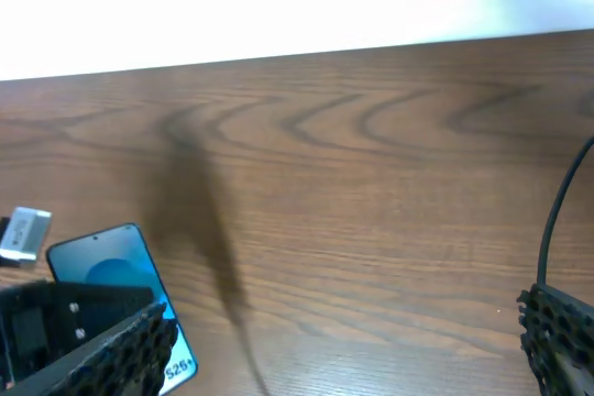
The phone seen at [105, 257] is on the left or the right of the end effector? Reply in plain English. The phone seen at [105, 257]? left.
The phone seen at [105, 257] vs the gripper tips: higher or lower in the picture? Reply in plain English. In the picture, the phone seen at [105, 257] appears higher than the gripper tips.
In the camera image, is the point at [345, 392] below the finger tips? Yes.
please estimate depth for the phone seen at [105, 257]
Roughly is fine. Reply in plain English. Its depth is about 321 millimeters.
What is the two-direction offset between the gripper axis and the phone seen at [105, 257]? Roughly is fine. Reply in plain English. Move the gripper 207 millimeters to the left and 113 millimeters down.
